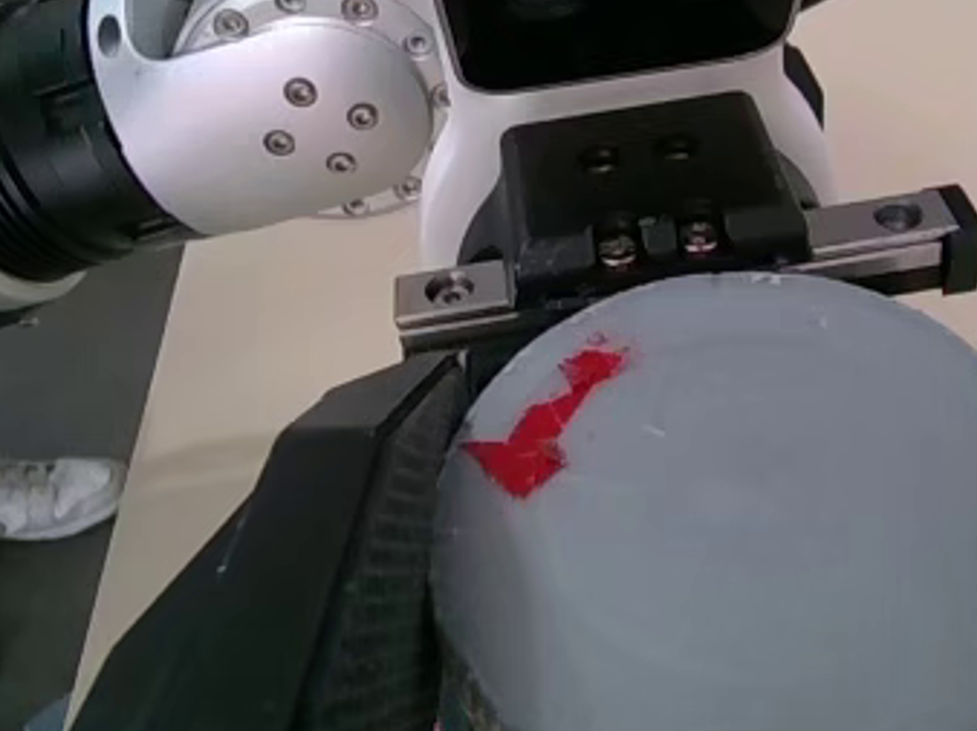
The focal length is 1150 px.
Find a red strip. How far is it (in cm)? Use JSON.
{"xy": [527, 457], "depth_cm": 8.5}
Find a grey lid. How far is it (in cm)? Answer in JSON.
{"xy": [784, 593], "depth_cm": 7.6}
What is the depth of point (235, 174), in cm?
21.6
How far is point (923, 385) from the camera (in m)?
0.09
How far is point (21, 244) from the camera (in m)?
0.23
